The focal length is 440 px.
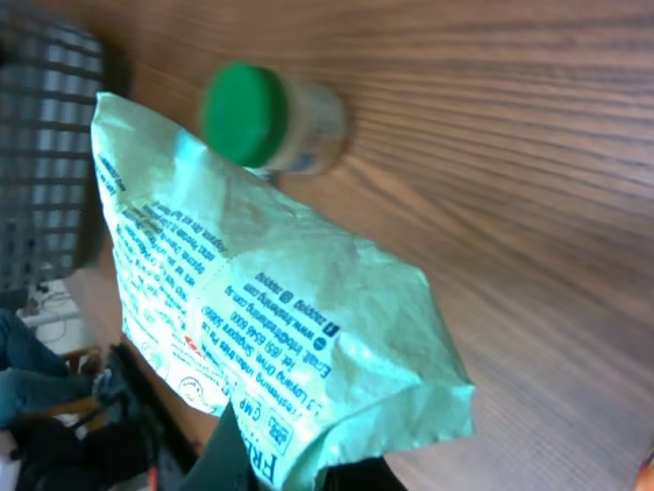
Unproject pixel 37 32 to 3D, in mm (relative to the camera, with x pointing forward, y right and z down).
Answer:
(458, -313, -231)

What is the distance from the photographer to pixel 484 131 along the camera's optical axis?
257 millimetres

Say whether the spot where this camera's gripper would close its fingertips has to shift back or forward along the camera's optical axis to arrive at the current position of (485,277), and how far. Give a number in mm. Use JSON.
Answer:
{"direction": "forward", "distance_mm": 164}

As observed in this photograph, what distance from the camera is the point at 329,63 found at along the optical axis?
1.091 feet

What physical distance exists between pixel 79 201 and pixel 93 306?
183mm

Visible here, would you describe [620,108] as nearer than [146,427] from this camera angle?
Yes

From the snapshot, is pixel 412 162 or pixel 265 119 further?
pixel 412 162

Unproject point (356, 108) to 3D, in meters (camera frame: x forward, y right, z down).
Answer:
(0.317, 0.021, -0.098)

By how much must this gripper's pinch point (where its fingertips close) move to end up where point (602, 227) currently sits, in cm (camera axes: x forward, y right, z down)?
(12.5, 13.8, -4.3)

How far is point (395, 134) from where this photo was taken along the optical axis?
29.6 cm

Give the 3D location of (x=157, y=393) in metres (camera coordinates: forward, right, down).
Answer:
(0.533, -0.209, 0.182)

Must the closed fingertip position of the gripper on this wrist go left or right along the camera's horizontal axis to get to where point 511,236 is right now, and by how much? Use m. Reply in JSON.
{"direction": "right", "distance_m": 0.106}

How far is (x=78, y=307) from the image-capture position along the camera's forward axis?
0.73 metres

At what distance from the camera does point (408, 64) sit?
0.29m

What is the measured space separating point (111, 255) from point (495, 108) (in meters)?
0.56

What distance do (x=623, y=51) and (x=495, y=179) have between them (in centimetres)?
8.1

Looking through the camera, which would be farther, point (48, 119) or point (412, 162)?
point (48, 119)

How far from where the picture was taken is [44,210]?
54.9 cm

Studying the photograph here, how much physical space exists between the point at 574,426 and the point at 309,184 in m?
0.23

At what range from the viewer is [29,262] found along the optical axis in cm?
56.8

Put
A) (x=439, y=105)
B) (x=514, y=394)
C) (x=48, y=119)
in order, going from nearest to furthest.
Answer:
(x=514, y=394) < (x=439, y=105) < (x=48, y=119)

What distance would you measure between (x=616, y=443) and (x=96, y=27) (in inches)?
30.04

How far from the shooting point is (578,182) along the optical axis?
226 millimetres

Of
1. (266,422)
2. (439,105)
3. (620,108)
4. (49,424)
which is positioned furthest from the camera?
(49,424)

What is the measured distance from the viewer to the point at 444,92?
27.2cm

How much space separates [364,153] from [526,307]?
146 mm

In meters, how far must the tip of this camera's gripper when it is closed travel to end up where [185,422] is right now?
0.45
